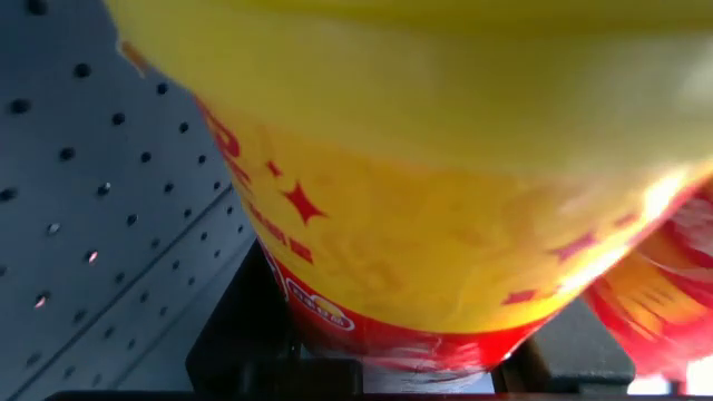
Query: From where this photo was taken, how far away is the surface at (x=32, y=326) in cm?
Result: 15.8 cm
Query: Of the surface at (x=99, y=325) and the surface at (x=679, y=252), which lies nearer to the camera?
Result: The surface at (x=679, y=252)
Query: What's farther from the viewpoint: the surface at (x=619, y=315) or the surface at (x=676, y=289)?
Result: The surface at (x=619, y=315)
